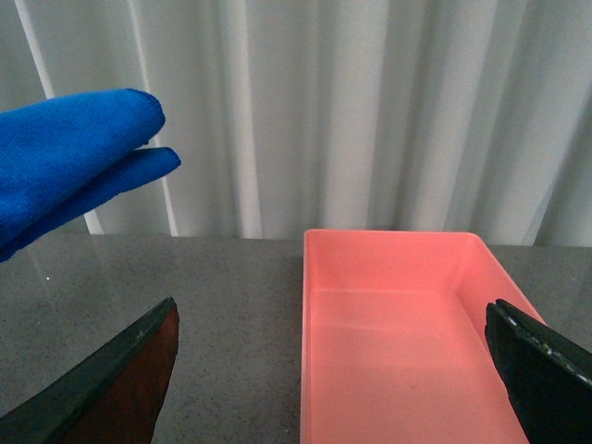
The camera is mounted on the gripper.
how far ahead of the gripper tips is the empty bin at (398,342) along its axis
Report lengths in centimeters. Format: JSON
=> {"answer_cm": 26}
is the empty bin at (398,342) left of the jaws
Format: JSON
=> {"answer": false}
